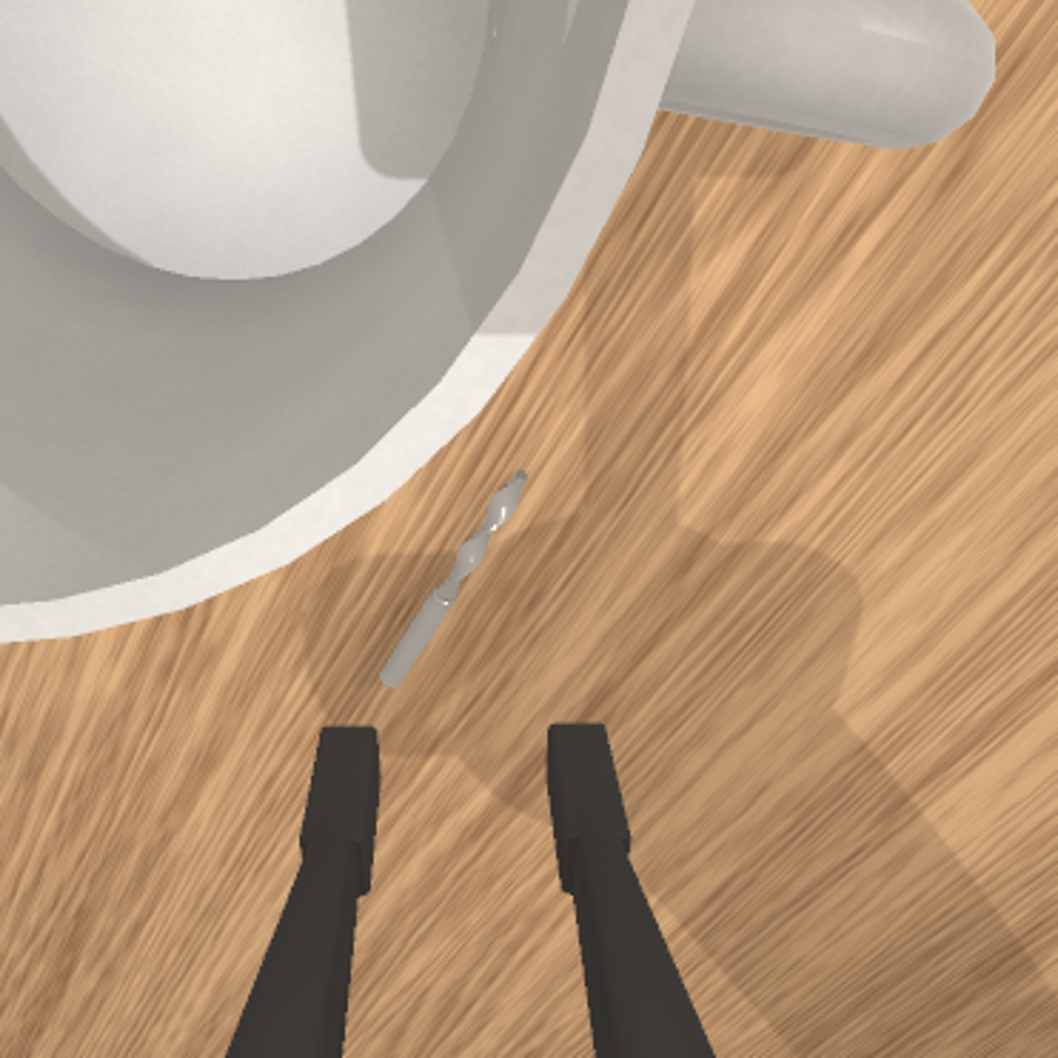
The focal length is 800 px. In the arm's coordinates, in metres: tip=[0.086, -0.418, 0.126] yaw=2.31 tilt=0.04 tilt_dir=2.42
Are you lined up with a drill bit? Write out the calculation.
Drill bit: pixel (449, 588)
Going straight down, the gripper lands at: (449, 555)
Gap right in the picture ≈ 0.000 m
Gap up in the picture ≈ -0.005 m
Picture right, in the arm's axes = (cos(yaw), sin(yaw)) = (cos(2.31), sin(2.31)) = (-0.674, 0.739)
Picture up, in the arm's axes = (-sin(yaw), cos(yaw)) = (-0.739, -0.674)
Move = gap right × picture right + gap up × picture up = 0.000 × (-0.674, 0.739) + (-0.005) × (-0.739, -0.674) = (0.004, 0.003) m
Goal = tip + move = (0.086, -0.418) + (0.004, 0.003) = (0.090, -0.415) m
Length of the move = √(0.004² + 0.003²) = 0.005 m
Lined up (within 0.02 m)? 0.005 < 0.02, so yes
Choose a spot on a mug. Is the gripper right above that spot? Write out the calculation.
Mug: pixel (149, 229)
Going straight down, the gripper lands at: (449, 555)
Gap right in the picture ≈ -0.049 m
Gap up in the picture ≈ 0.068 m
Picture right, in the arm's axes = (cos(yaw), sin(yaw)) = (cos(2.31), sin(2.31)) = (-0.674, 0.739)
Picture up, in the arm's axes = (-sin(yaw), cos(yaw)) = (-0.739, -0.674)
Move = gap right × picture right + gap up × picture up = -0.049 × (-0.674, 0.739) + 0.068 × (-0.739, -0.674) = (-0.017, -0.082) m
Goal = tip + move = (0.086, -0.418) + (-0.017, -0.082) = (0.069, -0.500) m
Length of the move = √((-0.017)² + (-0.082)²) = 0.084 m
Lined up (within 0.02 m)? 0.084 ≥ 0.02, so no
